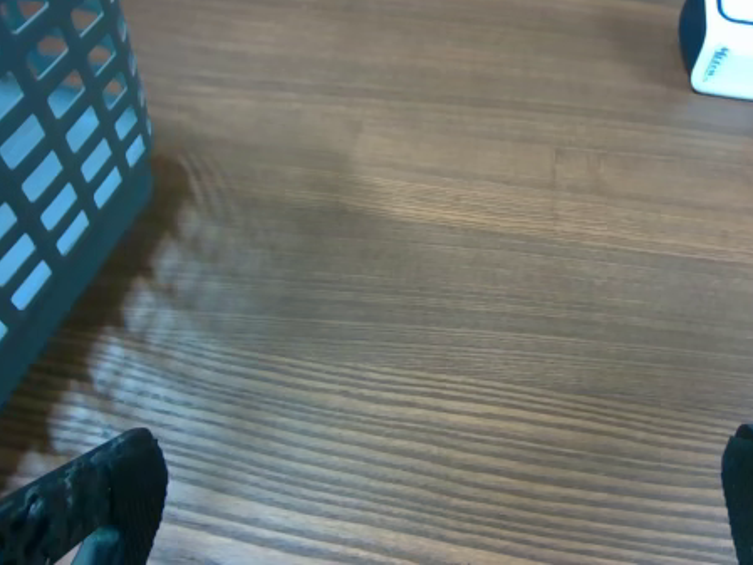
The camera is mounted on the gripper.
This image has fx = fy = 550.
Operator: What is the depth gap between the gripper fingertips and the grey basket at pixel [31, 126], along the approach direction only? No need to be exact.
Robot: Something like 182 millimeters.
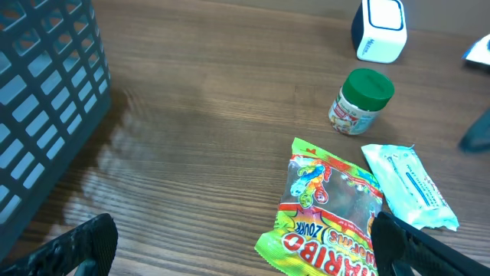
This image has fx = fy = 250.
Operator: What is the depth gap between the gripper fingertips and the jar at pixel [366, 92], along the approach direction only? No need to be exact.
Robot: Something like 260 millimeters.
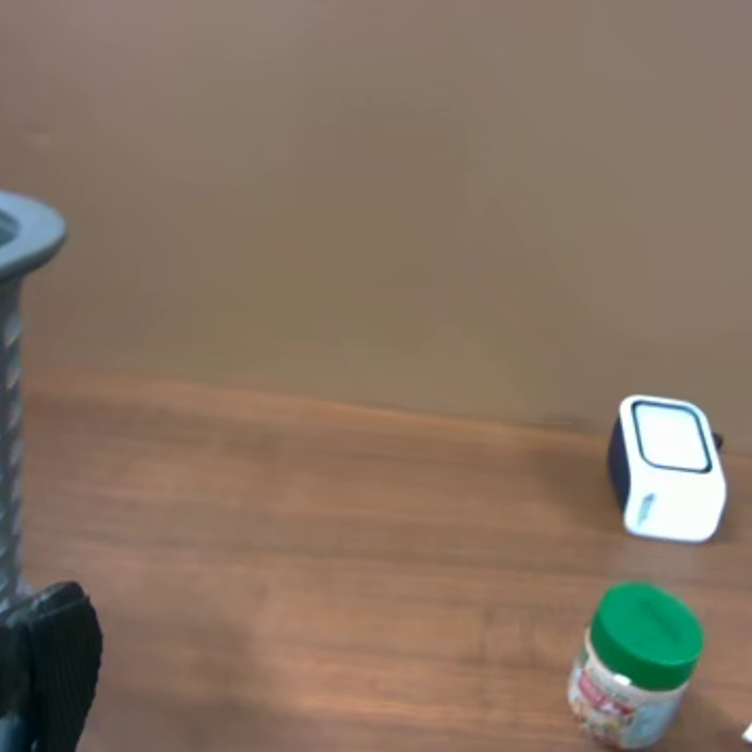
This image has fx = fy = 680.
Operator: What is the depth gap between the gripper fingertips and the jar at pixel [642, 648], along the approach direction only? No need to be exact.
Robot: Something like 217 millimeters.
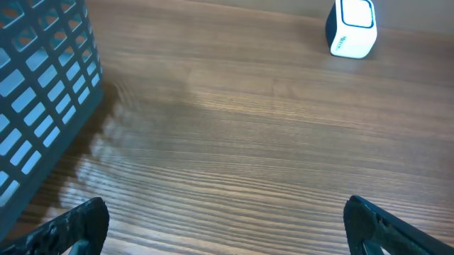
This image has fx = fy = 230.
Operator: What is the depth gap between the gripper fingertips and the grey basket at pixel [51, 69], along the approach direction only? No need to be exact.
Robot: Something like 179 millimeters.
